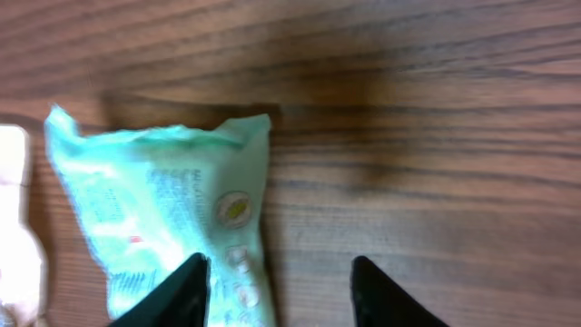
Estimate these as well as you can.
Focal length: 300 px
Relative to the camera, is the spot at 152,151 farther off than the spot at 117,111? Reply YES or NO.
NO
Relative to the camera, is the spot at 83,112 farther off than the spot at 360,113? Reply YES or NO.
YES
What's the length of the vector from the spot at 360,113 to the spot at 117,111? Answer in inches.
4.0 inches
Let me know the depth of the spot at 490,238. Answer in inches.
4.4 inches
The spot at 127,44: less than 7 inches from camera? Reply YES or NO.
YES
